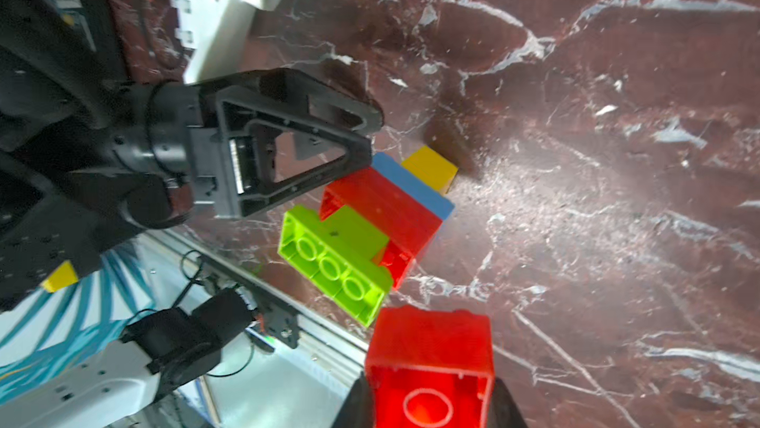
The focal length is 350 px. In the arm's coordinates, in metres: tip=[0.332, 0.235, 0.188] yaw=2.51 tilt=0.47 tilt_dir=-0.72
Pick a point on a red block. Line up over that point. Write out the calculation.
Red block: at (429, 361)
Going straight down, the gripper lands at: (429, 394)
Error right in the image ≈ 0.002 m
Error up in the image ≈ 0.015 m
Image right, in the arm's axes = (cos(yaw), sin(yaw)) = (cos(2.51), sin(2.51)) = (-0.807, 0.590)
Image up, in the arm's axes = (-sin(yaw), cos(yaw)) = (-0.590, -0.807)
Move = error right × image right + error up × image up = 0.002 × (-0.807, 0.590) + 0.015 × (-0.590, -0.807) = (-0.010, -0.011) m
Goal = tip + move = (0.332, 0.235) + (-0.010, -0.011) = (0.322, 0.224) m
Length of the move = √((-0.010)² + (-0.011)²) = 0.015 m
Already lined up (within 0.02 m)? 0.015 < 0.02, so yes
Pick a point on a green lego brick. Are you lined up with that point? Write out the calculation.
Green lego brick: at (331, 247)
Going straight down, the gripper lands at: (429, 394)
Error right in the image ≈ -0.080 m
Error up in the image ≈ -0.009 m, ignoring height (the point only appears above the landing spot because of the viewpoint)
Image right, in the arm's axes = (cos(yaw), sin(yaw)) = (cos(2.51), sin(2.51)) = (-0.807, 0.590)
Image up, in the arm's axes = (-sin(yaw), cos(yaw)) = (-0.590, -0.807)
Move = error right × image right + error up × image up = -0.080 × (-0.807, 0.590) + (-0.009) × (-0.590, -0.807) = (0.070, -0.040) m
Goal = tip + move = (0.332, 0.235) + (0.070, -0.040) = (0.402, 0.195) m
Length of the move = √(0.070² + (-0.040)²) = 0.081 m
Lined up (within 0.02 m)? 0.081 ≥ 0.02, so no
